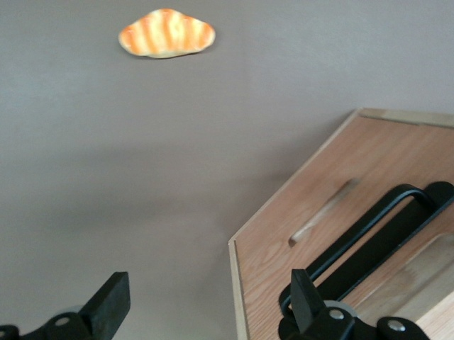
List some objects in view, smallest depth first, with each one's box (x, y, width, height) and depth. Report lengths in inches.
wooden box: [229, 108, 225, 232], 13.7 in
toy bread: [118, 8, 97, 50], 15.2 in

